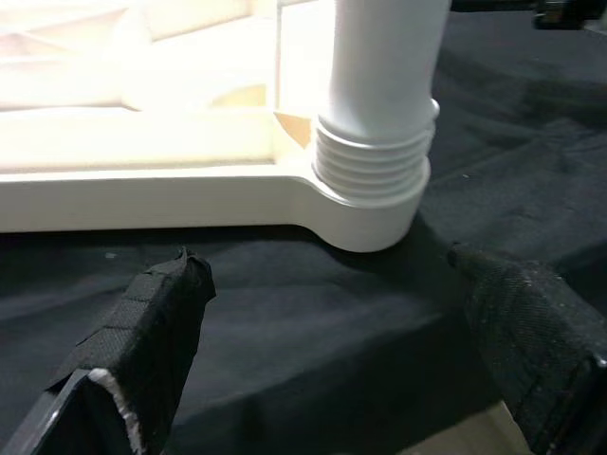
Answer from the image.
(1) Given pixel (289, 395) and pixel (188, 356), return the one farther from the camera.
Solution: pixel (289, 395)
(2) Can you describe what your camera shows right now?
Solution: A white plastic frame with a round post standing at its rounded, ribbed corner is in front of me, against black cloth. My two gripper fingers, wrapped in dark fabric, reach in from the lower left and right. They are apart, with nothing between their tips.
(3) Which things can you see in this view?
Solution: I can see a white plastic frame, a white round post, black cloth and my two fabric-wrapped gripper fingers.
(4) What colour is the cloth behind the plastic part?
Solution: The cloth is black.
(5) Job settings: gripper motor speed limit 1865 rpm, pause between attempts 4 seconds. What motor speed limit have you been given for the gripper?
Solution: 1865 rpm
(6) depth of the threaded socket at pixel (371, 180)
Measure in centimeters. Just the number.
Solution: 15.8
